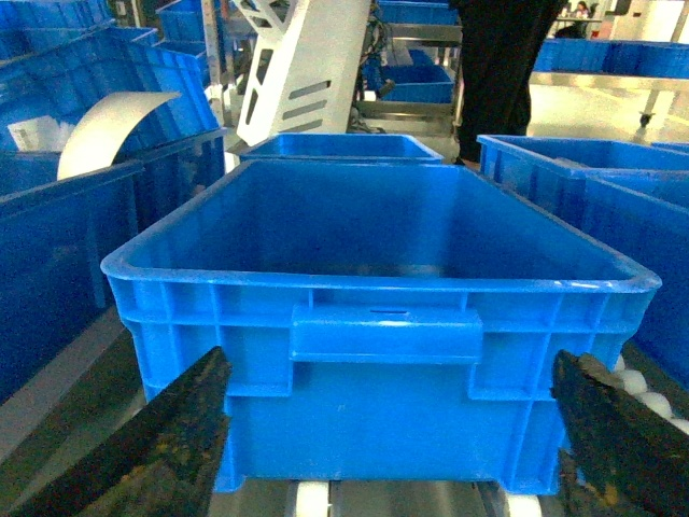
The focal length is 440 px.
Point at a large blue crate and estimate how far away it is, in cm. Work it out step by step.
Pixel: (369, 296)
Opposite edges: (124, 324), (635, 328)
Size in the image = √((635 - 124)² + (328 - 324)²) = 511 px
Physical size ≈ 29.2 cm
Depth = focal length × physical size / size in the image = 440 × 29.2 / 511 = 25.1 cm
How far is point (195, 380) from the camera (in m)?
0.09
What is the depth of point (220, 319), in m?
0.24
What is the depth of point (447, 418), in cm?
27.4
